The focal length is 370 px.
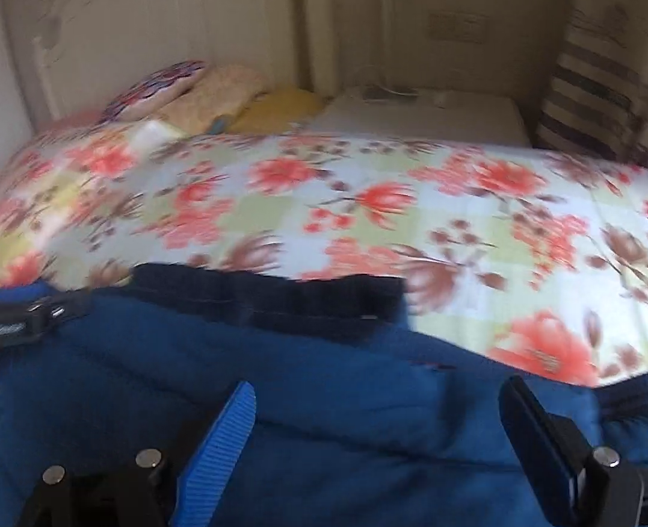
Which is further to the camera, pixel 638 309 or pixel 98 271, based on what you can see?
pixel 98 271

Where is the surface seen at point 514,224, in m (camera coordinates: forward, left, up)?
(0.300, -0.168, 0.037)

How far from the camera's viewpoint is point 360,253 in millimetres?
299

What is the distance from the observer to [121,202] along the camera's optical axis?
431mm

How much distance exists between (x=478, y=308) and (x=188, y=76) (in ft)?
3.541

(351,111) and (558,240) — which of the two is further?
(351,111)

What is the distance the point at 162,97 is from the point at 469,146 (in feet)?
2.880

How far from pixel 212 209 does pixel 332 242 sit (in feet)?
0.478

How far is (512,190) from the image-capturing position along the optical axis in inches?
13.36

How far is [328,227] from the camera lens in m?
0.329

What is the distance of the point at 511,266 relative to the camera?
0.264 m

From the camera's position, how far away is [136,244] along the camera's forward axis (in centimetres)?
35.7

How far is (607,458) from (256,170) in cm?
42.3

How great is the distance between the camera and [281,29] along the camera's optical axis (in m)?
1.017

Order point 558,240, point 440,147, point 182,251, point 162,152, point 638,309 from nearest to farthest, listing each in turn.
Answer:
point 638,309, point 558,240, point 182,251, point 440,147, point 162,152

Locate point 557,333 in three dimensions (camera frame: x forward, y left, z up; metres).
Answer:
(0.213, -0.157, -0.047)

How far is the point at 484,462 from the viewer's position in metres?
0.134

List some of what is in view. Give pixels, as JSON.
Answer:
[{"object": "jacket", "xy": [319, 462]}]
